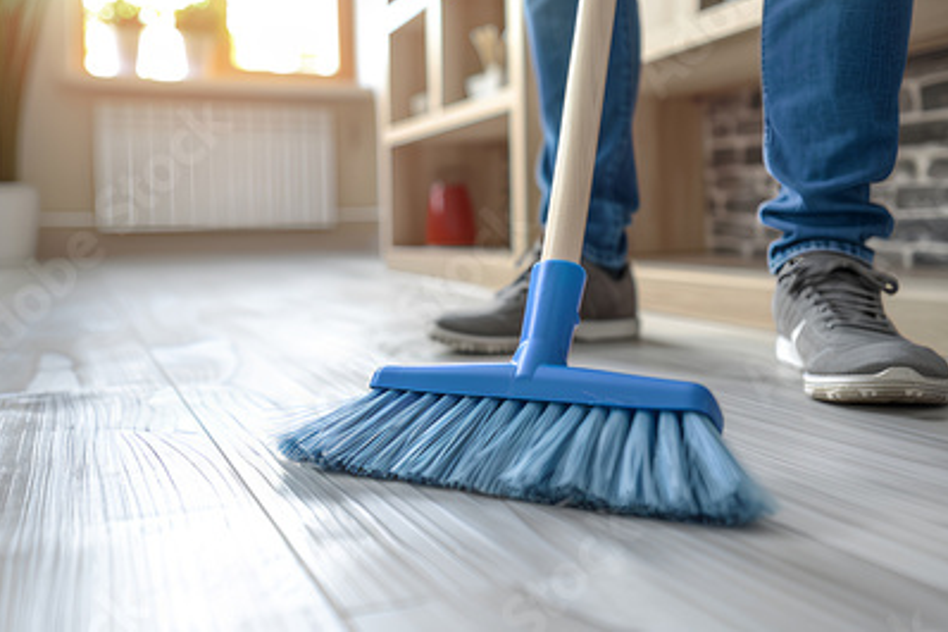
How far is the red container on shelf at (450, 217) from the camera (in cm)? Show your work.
Edges: (450, 181), (450, 246)
Real size ≈ 18.1 cm
Apparent size = 246 − 181 = 65 px
Focal length ≈ 880 px
Distance from the camera = focal length × real size / apparent size = 880 × 18.1 / 65 = 245.0 cm
